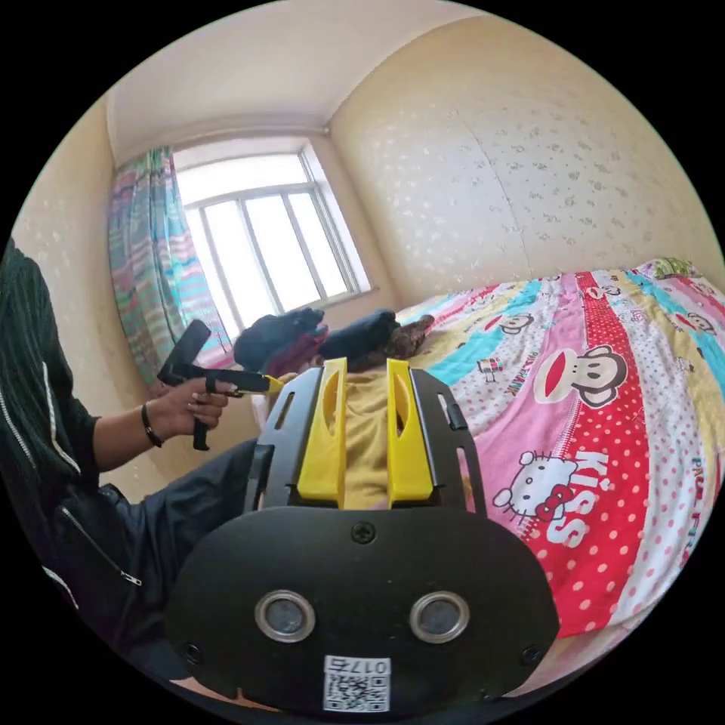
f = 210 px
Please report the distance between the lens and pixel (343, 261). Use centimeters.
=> 241.3 centimeters
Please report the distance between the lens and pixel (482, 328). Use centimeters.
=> 73.1 centimeters
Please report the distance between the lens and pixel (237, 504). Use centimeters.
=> 41.1 centimeters
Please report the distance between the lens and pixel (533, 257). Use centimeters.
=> 119.0 centimeters
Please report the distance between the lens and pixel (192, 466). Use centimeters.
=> 136.7 centimeters
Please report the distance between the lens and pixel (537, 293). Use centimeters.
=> 91.7 centimeters
